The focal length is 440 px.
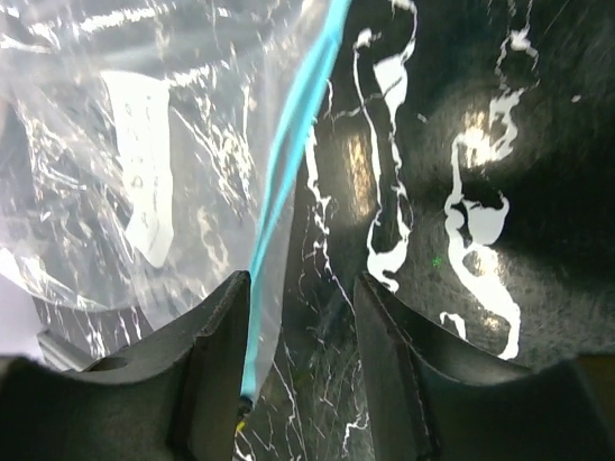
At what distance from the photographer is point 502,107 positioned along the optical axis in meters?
0.14

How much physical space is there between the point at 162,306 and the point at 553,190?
12.26 inches

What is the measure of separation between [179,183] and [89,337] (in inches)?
13.48

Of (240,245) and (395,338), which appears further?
(240,245)

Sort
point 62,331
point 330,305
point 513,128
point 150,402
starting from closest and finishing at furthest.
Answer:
point 150,402 < point 513,128 < point 330,305 < point 62,331

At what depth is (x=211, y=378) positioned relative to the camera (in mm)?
90

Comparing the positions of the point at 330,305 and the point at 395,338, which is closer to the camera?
the point at 395,338

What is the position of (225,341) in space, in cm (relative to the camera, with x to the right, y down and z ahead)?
(-1.9, 2.6, 10.3)

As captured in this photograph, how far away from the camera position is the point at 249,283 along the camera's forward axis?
0.507ft

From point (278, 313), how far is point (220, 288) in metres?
0.13

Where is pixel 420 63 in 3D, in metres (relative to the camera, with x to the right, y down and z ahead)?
(0.040, -0.059, 0.153)

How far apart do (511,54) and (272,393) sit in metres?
0.24

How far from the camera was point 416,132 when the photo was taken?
16.2 cm

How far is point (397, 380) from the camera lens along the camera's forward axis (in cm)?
8.3

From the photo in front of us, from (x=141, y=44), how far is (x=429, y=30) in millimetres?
185

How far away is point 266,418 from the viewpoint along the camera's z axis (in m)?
0.30

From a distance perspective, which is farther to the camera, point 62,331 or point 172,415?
point 62,331

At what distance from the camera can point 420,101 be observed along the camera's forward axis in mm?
158

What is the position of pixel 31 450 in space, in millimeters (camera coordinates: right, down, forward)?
(-24, 19, 38)

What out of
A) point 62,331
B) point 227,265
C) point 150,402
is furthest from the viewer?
point 62,331

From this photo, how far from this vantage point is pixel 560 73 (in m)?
0.13

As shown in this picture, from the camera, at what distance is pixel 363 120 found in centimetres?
17.6

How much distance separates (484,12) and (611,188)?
6.5 centimetres
